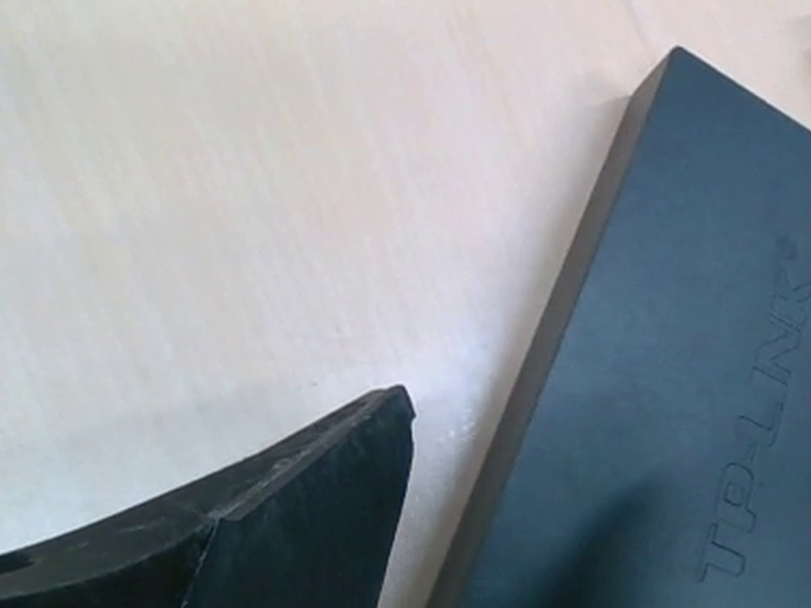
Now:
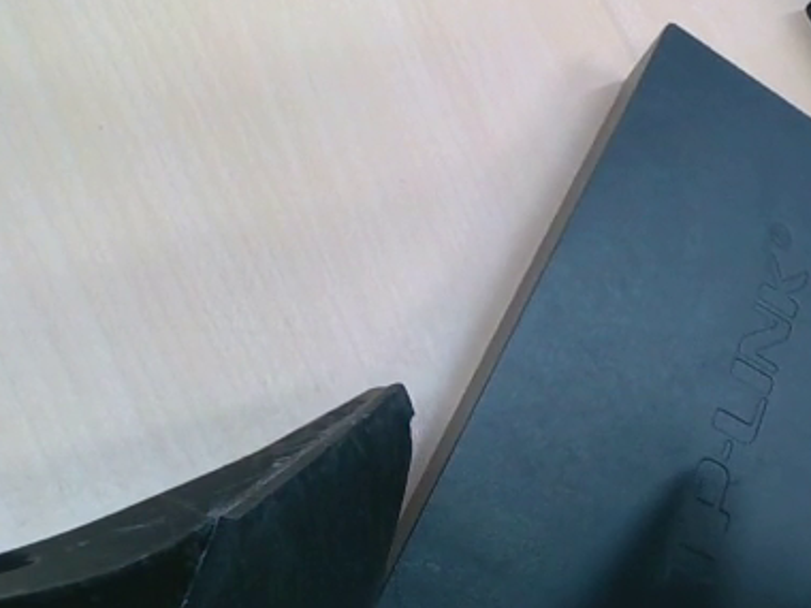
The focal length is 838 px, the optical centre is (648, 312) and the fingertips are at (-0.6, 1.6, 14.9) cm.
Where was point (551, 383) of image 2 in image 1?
[590, 404]
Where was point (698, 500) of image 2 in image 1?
[727, 502]
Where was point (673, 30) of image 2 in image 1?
[681, 53]
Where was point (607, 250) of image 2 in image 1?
[634, 274]
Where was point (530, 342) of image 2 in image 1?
[569, 367]
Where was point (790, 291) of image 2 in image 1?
[799, 300]
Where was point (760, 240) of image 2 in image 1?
[771, 253]
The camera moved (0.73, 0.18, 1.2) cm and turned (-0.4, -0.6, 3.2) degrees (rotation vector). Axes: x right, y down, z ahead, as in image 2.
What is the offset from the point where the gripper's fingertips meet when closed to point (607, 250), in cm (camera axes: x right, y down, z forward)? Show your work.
Match in image 1: (634, 274)
Lens distortion: small
Without the rotation = (634, 274) rotated by (0.4, 0.6, -3.2) degrees = (641, 269)
Parallax in x = 641 - 607 = 34 px
Pixels from centre = 641 - 648 = -7 px
Depth = (focal length · move right - pixels from centre · move ahead) / parallax = (838 · 0.73 - (-7) · 1.2) / 34 = (611.74 - (-8.4)) / 34 = 620.14 / 34 = 18.2 cm
Right of the camera = (x - centre x) · depth / focal length = (607 - 648) · 18.2 / 838 = -0.9 cm
Down from the camera = (y - centre y) · depth / focal length = (250 - 312) · 18.2 / 838 = -1.3 cm
From the fingertips = (right, down, depth) - fingertips = (-0.9, -1.3, 18.2) - (-0.6, 1.6, 14.9) = (-0.3, -2.9, 3.3) cm
If I closed now, would that point be between the fingertips? no
